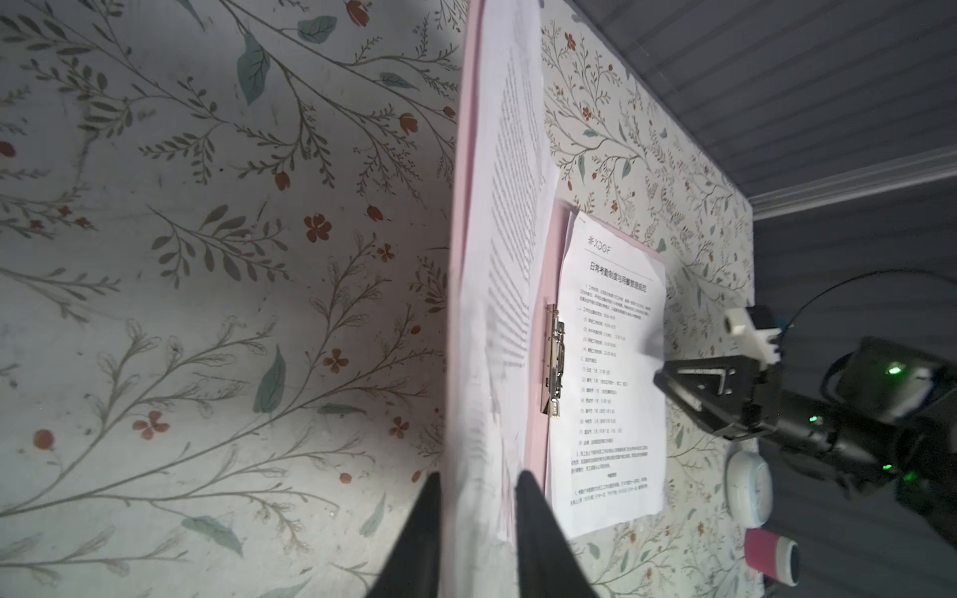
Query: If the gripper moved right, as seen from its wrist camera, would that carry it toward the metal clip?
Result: Yes
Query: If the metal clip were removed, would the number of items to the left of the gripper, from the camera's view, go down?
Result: No
